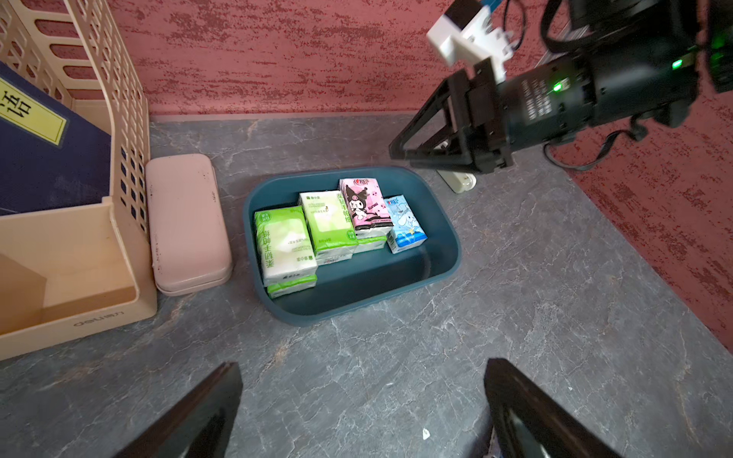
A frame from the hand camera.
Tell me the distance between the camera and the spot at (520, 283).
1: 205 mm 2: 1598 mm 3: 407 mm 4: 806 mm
3
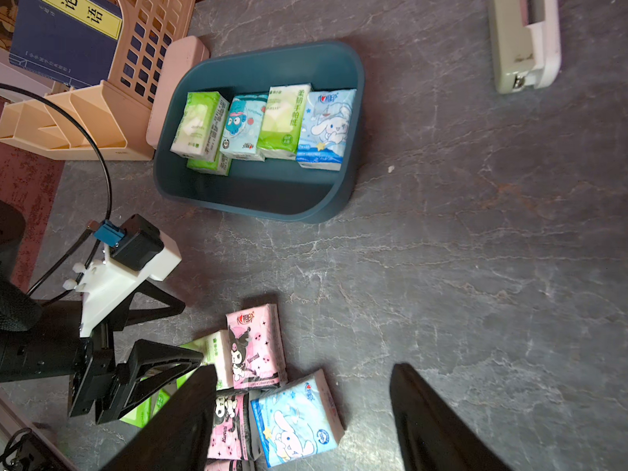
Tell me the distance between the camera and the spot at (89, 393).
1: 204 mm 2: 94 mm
1
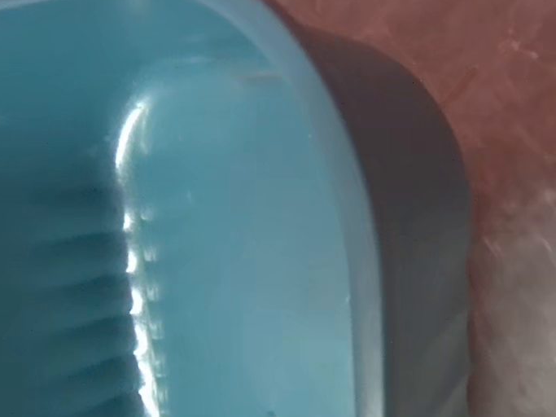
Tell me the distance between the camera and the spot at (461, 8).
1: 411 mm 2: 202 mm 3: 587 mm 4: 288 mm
2
